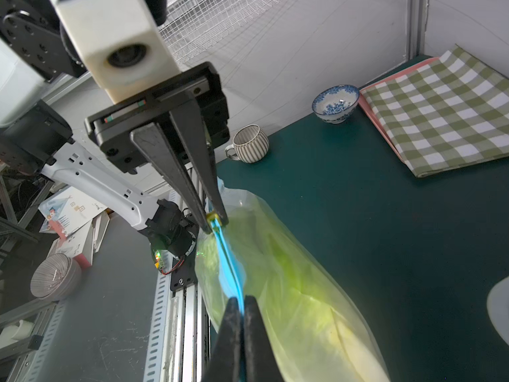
Looking at this photo's reflection in a mirror, which side of the picture is the checked cloth at (458,118) on, left or right?
=> Left
Which side of the blue-and-white bowl at (340,108) do I nudge, right or left, so it ends up closer to the middle of the image?
=> Right
